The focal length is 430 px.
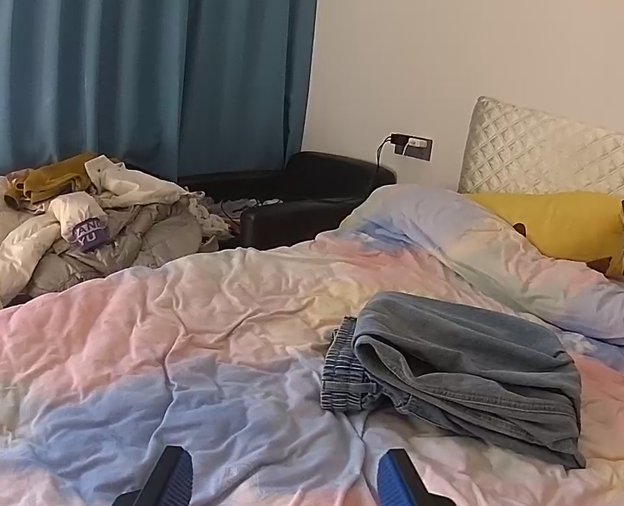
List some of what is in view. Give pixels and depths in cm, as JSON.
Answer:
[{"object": "pastel duvet", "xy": [76, 430], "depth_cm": 36.5}]

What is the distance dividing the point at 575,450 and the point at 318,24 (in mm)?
2022

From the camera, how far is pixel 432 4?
4.598 ft

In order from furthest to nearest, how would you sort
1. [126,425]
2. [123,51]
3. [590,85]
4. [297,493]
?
[123,51]
[590,85]
[126,425]
[297,493]

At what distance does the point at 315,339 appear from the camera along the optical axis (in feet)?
2.02

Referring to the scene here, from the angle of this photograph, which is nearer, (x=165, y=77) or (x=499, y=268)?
(x=499, y=268)

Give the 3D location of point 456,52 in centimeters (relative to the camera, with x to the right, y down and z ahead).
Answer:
(52.8, -76.3, 138.2)

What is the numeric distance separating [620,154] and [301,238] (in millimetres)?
1002

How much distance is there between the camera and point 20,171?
1.21 metres

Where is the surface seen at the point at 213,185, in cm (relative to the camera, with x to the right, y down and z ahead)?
(-41.8, -30.3, 179.3)

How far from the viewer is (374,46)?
165.9 cm

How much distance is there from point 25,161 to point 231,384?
1321 mm

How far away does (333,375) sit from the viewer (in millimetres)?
468

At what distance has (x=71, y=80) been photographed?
1291mm

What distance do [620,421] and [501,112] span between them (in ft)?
3.39

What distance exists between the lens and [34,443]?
336 millimetres

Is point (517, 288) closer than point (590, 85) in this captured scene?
Yes

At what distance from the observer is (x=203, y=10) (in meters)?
1.53
